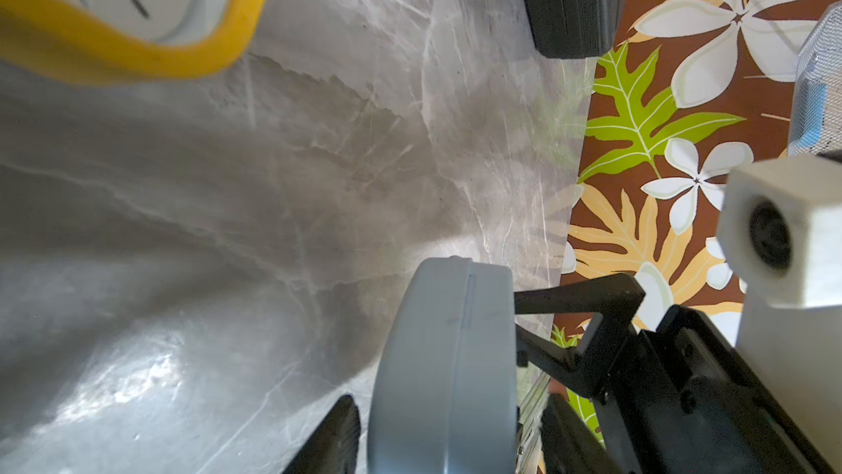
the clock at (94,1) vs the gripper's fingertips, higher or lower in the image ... higher
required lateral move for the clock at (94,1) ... left
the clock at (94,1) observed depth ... 5.7 cm
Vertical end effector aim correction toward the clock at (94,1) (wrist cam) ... up
